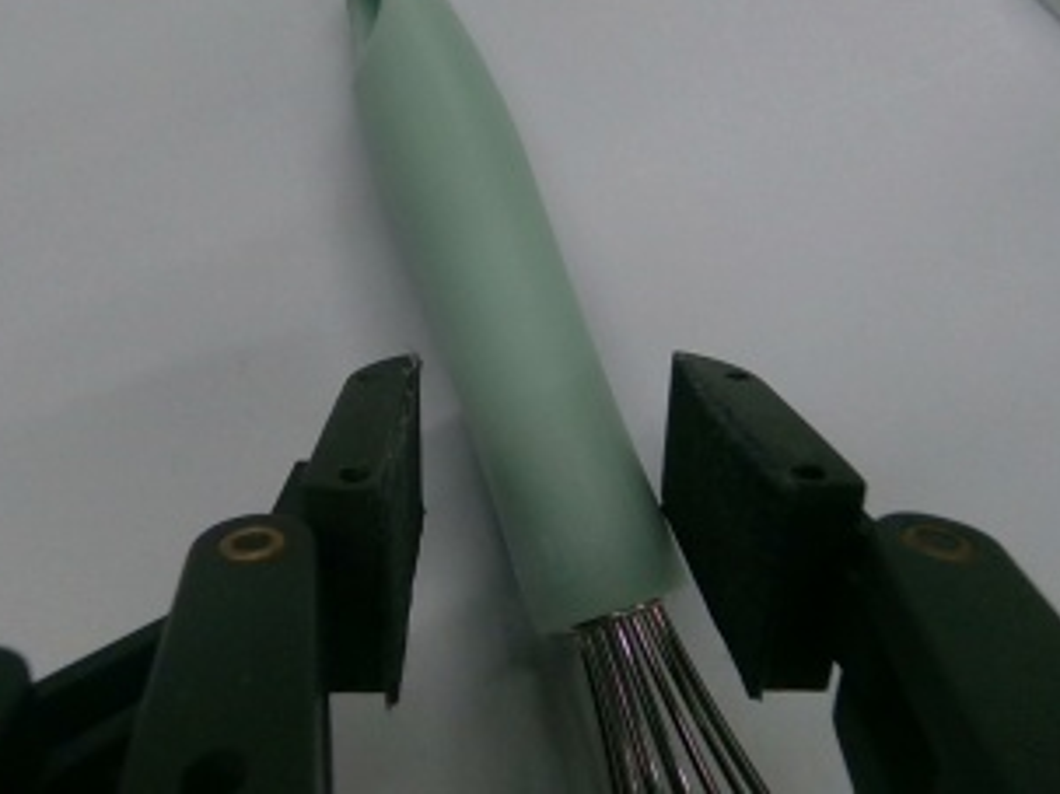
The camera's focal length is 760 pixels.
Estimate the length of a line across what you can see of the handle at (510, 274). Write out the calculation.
Real size ~ 2.2 cm
Edges: (424, 305), (559, 257)
Size in pixels = sqrt((559 - 424)**2 + (305 - 257)**2) = 143 px
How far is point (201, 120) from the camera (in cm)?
14.1
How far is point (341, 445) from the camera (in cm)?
7.8
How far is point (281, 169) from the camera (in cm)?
13.9
